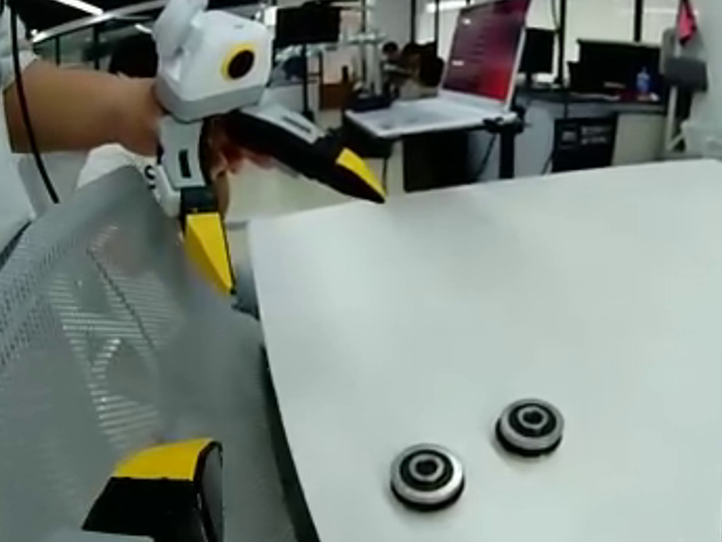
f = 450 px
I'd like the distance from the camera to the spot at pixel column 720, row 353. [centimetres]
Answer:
Around 29.2 cm.
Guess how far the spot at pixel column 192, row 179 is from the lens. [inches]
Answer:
Around 10.8 in.
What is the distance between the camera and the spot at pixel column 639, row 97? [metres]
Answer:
Around 2.049 m.
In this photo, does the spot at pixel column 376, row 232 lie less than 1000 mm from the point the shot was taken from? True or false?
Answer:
True.
